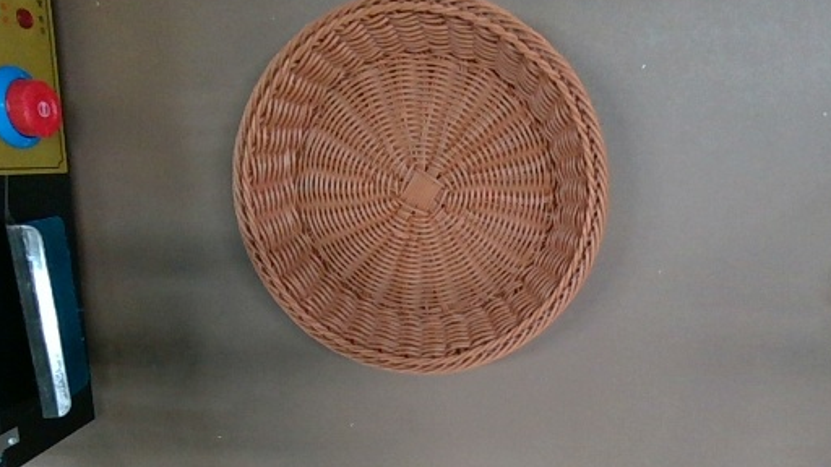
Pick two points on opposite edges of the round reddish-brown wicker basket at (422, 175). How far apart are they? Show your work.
True size ≈ 29.1 cm
Edge pixels: (234, 181), (606, 181)
Apparent size = 606 − 234 = 372 px
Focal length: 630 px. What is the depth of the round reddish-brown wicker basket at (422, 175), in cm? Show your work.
Distance = focal length × true size / apparent size = 630 × 29.1 / 372 = 49.3 cm
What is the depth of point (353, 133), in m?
0.518
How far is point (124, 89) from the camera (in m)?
0.531
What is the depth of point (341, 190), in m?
0.532
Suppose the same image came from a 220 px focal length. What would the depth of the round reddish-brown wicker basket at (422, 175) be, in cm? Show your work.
Distance = focal length × true size / apparent size = 220 × 29.1 / 372 = 17.2 cm
